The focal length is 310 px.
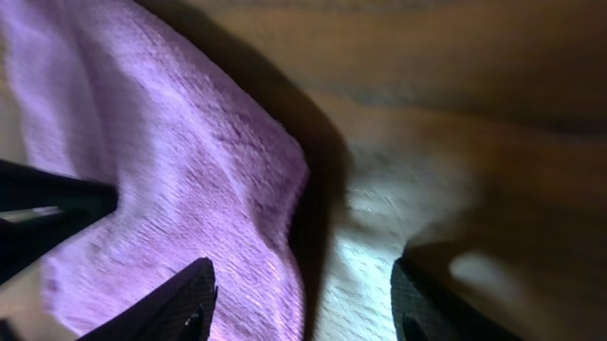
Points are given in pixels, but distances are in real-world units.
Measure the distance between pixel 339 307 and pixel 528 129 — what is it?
0.275ft

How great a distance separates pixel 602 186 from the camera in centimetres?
6.7

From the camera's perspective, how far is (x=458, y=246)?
0.283 feet

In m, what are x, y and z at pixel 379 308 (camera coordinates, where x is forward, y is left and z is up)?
(0.104, -0.027, -0.047)

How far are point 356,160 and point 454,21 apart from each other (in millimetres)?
46

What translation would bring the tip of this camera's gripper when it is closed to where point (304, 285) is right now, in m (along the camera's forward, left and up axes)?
(0.027, -0.002, -0.011)

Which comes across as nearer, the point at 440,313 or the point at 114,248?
the point at 440,313

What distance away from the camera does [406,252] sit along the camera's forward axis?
9.5 centimetres

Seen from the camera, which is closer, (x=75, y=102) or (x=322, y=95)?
(x=322, y=95)

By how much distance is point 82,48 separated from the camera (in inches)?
6.71

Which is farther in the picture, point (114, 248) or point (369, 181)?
point (114, 248)

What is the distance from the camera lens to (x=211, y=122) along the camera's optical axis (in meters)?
0.11

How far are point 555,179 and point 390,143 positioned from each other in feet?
0.13

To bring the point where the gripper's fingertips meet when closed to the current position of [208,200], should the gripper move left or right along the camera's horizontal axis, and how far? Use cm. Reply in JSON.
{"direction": "left", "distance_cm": 4.1}

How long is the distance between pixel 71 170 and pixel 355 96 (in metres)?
0.21

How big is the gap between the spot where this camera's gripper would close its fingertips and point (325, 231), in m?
0.02

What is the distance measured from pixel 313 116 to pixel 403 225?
4.6cm

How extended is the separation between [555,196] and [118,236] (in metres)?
0.21

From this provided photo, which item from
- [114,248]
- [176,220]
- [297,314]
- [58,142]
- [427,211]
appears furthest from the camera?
[58,142]

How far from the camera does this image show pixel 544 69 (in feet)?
0.23

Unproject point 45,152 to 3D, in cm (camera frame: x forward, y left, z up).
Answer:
(23.3, 19.5, 1.2)

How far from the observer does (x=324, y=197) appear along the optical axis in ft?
0.36

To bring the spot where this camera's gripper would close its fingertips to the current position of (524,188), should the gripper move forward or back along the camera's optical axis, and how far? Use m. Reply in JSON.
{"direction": "back", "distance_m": 0.020}

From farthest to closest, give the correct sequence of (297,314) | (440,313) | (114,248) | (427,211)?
(114,248), (297,314), (427,211), (440,313)

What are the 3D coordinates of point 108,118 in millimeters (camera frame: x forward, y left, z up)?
(171, 108, 28)

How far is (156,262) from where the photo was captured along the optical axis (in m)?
0.17

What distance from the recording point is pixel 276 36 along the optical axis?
0.354 ft
